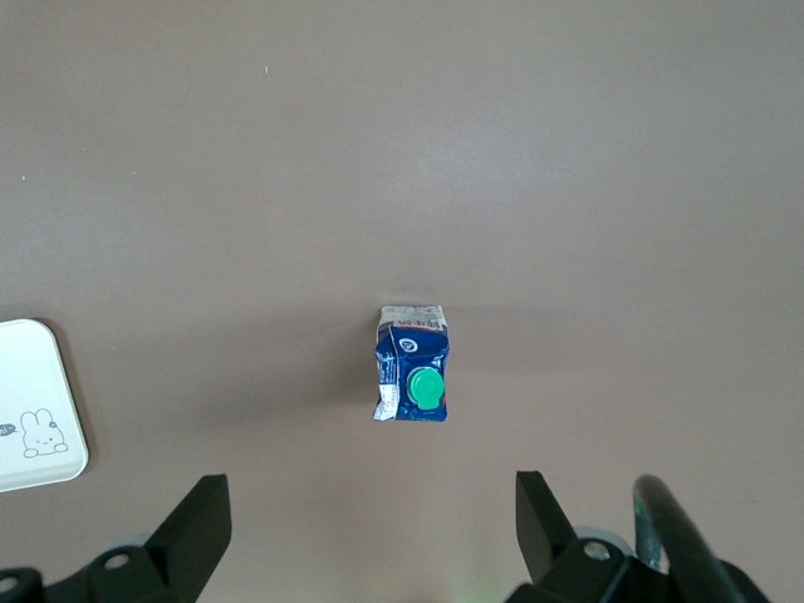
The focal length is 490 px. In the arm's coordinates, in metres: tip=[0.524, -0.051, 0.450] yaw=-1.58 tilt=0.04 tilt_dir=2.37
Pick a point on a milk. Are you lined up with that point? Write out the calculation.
Milk: at (411, 380)
Spot straight below the gripper: (401, 300)
Error right in the image ~ 0.012 m
Error up in the image ~ -0.043 m
Image right, in the arm's axes = (cos(yaw), sin(yaw)) = (cos(-1.58), sin(-1.58)) = (-0.009, -1.000)
Image up, in the arm's axes = (-sin(yaw), cos(yaw)) = (1.000, -0.009)
Move = error right * image right + error up * image up = 0.012 * (-0.009, -1.000) + (-0.043) * (1.000, -0.009) = (-0.043, -0.012) m
Goal = tip + move = (0.524, -0.051) + (-0.043, -0.012) = (0.481, -0.063) m
Length of the move = sqrt((-0.043)**2 + (-0.012)**2) = 0.045 m
Lined up (within 0.02 m)? 0.045 >= 0.02, so no
